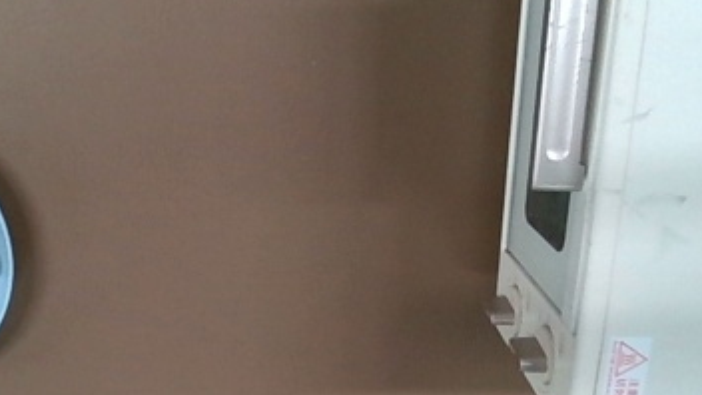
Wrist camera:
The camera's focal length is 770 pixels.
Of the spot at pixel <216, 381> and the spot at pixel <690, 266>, the spot at pixel <216, 381> is lower.
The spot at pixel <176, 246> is 0 mm above the table.
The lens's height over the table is 592 mm.
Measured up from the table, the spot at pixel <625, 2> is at 206 mm.
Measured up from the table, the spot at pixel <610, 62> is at 205 mm.
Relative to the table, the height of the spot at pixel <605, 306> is 209 mm.
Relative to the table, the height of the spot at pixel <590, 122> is 196 mm.
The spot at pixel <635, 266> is 210 mm above the table.
